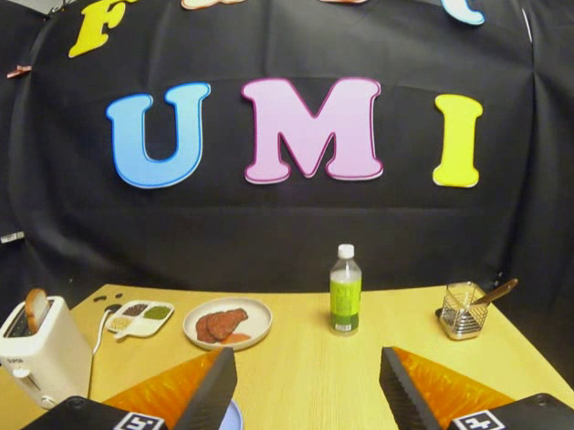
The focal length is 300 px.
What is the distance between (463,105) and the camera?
2.294 feet

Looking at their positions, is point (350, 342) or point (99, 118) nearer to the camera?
point (350, 342)

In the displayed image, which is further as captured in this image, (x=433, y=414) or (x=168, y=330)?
(x=168, y=330)

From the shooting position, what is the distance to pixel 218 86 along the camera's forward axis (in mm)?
731

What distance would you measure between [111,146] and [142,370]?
28.16 inches

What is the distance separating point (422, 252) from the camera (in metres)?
0.786

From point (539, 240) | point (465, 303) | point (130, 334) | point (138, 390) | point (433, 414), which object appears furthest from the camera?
point (539, 240)

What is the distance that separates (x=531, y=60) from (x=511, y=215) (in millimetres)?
666

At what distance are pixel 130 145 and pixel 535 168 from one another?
48.85 inches

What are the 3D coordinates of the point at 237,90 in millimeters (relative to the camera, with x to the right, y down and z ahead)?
(-137, -382, 730)

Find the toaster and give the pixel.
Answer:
(42, 351)

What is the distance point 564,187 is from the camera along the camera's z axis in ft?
1.979

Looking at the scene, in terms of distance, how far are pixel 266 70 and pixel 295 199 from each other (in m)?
0.413

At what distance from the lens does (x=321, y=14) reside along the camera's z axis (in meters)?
0.673

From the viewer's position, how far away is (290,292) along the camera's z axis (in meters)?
0.825

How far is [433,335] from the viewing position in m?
0.512

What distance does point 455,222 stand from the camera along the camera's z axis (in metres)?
0.766

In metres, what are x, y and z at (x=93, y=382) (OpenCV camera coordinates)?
(-0.374, 0.341, 0.381)
